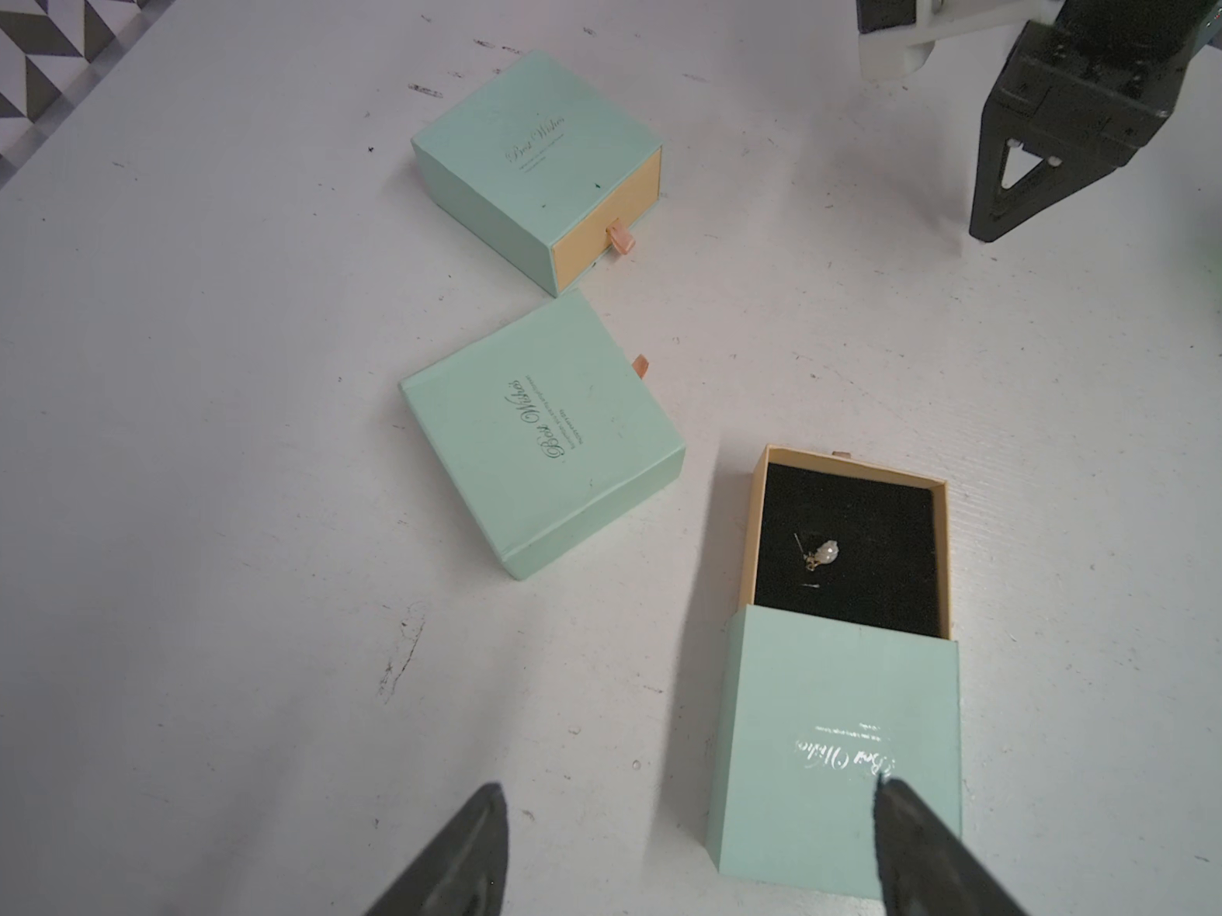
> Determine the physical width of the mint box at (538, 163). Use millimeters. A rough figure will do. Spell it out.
ninety-six millimetres
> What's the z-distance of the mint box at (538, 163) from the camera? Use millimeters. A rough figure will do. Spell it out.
two hundred fifty-eight millimetres
